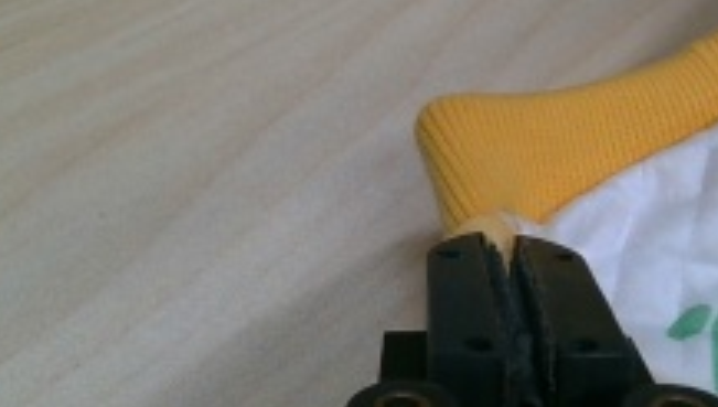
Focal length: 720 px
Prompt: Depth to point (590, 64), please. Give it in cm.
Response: Looks like 16.3 centimetres.

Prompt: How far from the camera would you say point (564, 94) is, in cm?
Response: 11.0 centimetres.

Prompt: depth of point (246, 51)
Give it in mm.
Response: 159 millimetres.

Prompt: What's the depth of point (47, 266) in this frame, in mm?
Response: I'd say 135 millimetres.

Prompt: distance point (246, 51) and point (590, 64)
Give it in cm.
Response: 7.7 centimetres

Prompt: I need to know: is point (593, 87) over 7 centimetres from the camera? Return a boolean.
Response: True

